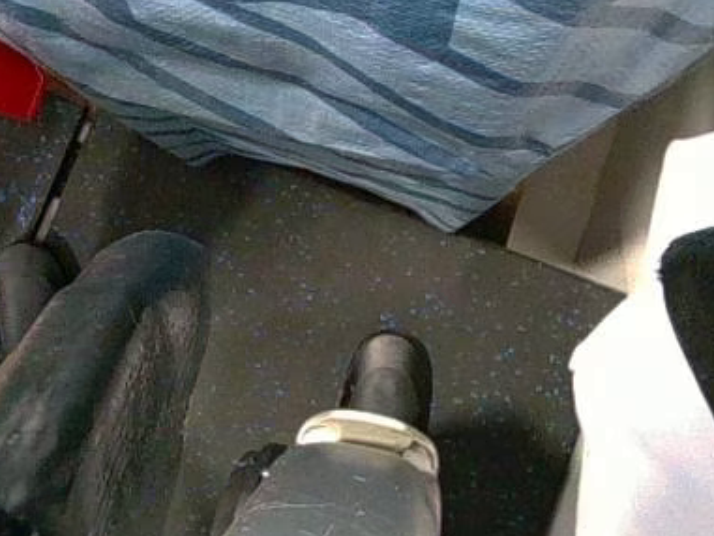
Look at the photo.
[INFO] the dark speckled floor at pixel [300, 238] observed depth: 64.0 cm
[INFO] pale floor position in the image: pale floor not visible
